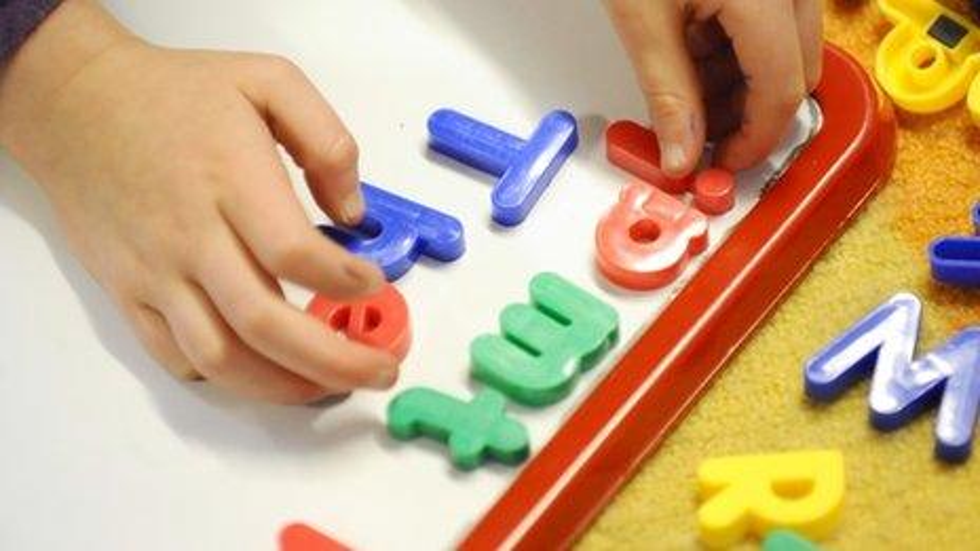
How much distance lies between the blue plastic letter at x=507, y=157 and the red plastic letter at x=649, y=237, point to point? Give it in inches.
approx. 1.8in
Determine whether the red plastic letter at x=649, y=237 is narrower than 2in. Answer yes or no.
yes
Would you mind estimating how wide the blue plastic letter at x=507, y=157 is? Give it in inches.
approx. 1.3in
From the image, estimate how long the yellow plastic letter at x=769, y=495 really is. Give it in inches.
approx. 1.3in
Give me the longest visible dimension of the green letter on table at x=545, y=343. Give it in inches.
approx. 1.4in
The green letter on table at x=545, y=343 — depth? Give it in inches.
approx. 22.1in
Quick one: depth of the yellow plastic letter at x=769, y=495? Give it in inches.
approx. 21.0in
